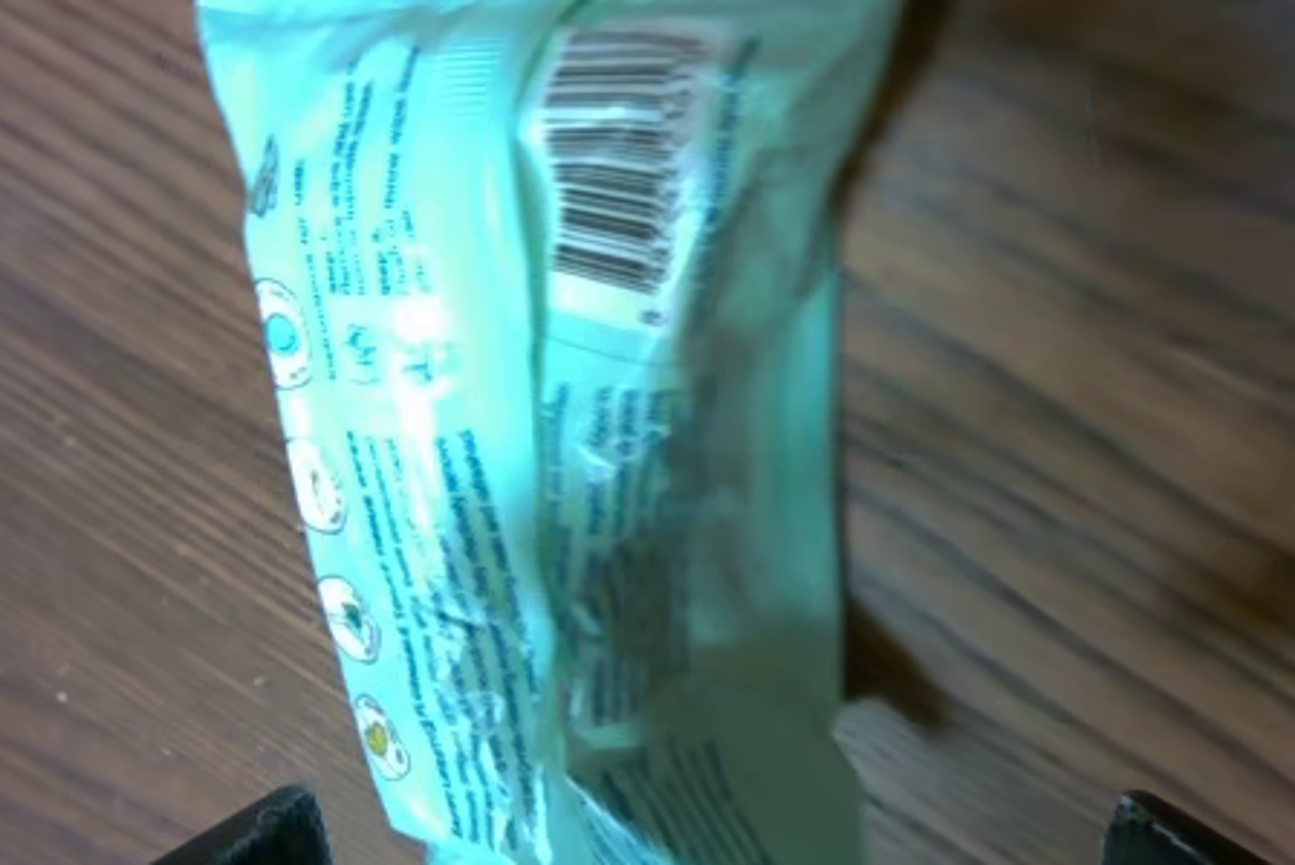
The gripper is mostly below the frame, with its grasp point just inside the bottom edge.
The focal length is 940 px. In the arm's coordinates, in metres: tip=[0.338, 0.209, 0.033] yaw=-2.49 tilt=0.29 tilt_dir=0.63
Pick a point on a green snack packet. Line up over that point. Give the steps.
Green snack packet: pixel (539, 154)
Where the gripper would land: (746, 749)
Gap right in the image ≈ -0.018 m
Gap up in the image ≈ 0.065 m
Image right, in the arm's axes = (cos(yaw), sin(yaw)) = (cos(-2.49), sin(-2.49)) = (-0.795, -0.606)
Image up, in the arm's axes = (-sin(yaw), cos(yaw)) = (0.606, -0.795)
Move = gap right × image right + gap up × image up = -0.018 × (-0.795, -0.606) + 0.065 × (0.606, -0.795) = (0.054, -0.041) m
Target = tip + move = (0.338, 0.209) + (0.054, -0.041) = (0.392, 0.168) m
Length of the move = √(0.054² + (-0.041)²) = 0.068 m
Lined up already (within 0.02 m)? 0.068 ≥ 0.02, so no
